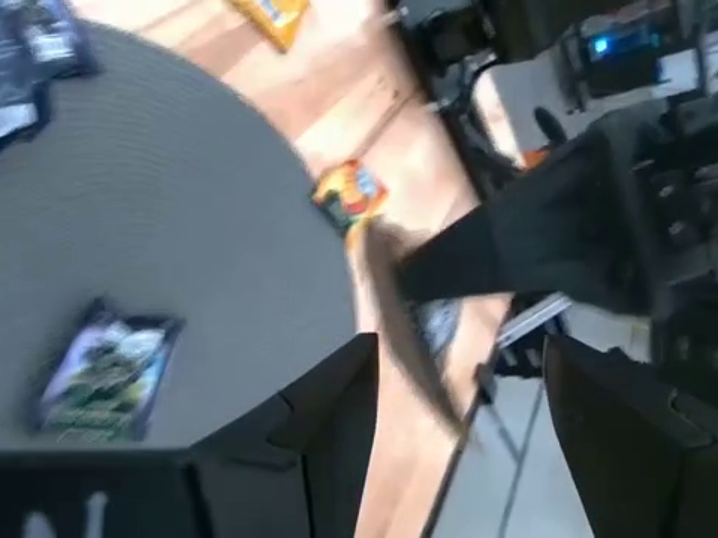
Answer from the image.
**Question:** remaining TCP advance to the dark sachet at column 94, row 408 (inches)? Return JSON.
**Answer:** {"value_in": 4.9}

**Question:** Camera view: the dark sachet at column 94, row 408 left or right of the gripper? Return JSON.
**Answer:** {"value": "left"}

